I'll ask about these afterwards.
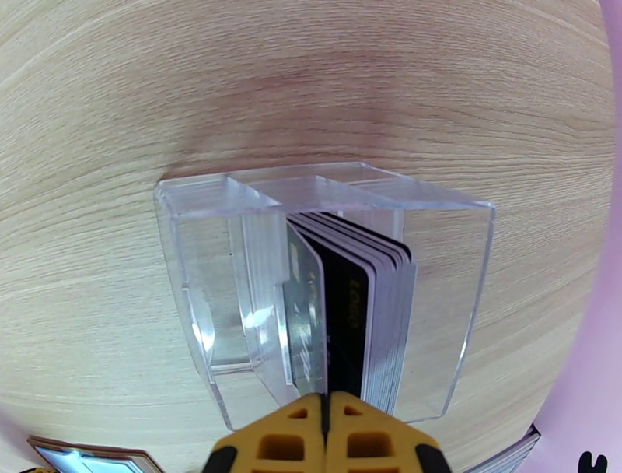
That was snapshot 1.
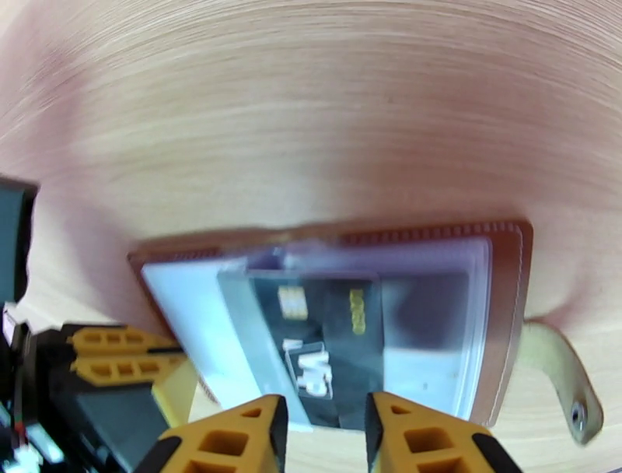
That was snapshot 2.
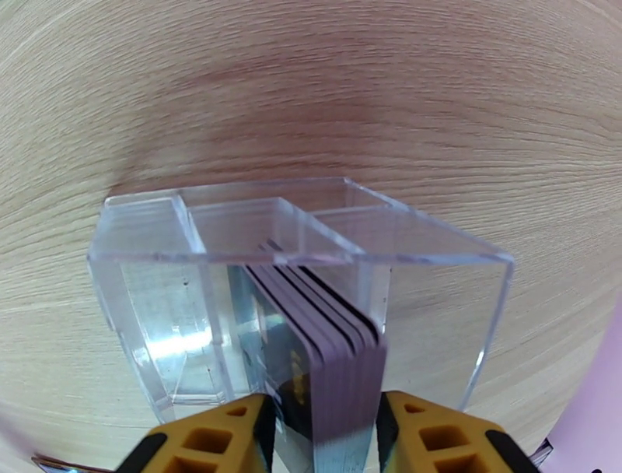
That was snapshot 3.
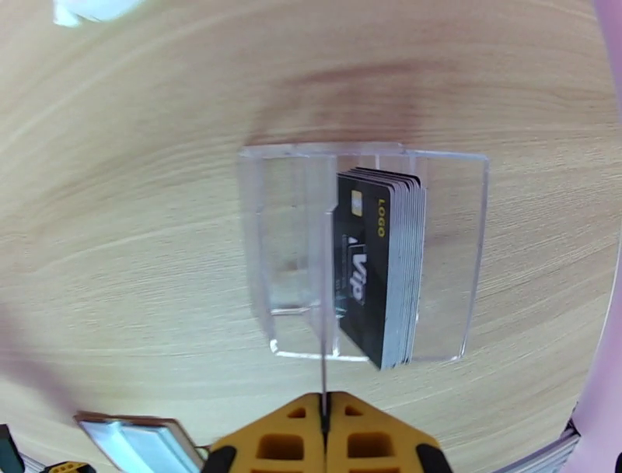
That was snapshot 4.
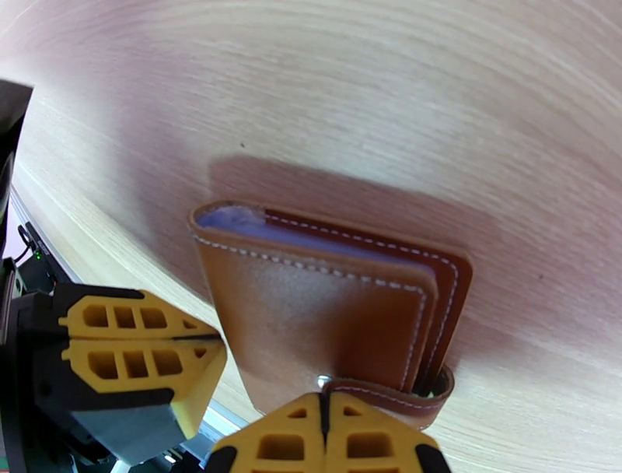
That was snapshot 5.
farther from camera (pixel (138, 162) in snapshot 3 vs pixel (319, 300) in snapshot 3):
pixel (138, 162) in snapshot 3
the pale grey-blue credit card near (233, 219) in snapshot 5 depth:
90 millimeters
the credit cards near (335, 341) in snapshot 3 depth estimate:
66 millimeters
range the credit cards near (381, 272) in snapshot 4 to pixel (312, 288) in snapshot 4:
79 millimeters
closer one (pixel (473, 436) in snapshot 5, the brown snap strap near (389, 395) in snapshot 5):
the brown snap strap near (389, 395) in snapshot 5
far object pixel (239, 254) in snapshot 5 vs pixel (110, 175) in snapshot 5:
pixel (110, 175) in snapshot 5
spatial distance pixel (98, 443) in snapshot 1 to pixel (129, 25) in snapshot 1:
285 millimeters
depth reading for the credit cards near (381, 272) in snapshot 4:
135 millimeters
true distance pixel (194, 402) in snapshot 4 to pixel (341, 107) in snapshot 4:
248 millimeters
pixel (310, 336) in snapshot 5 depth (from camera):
90 millimeters
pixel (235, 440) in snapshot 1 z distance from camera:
64 millimeters
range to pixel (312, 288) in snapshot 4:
206 millimeters
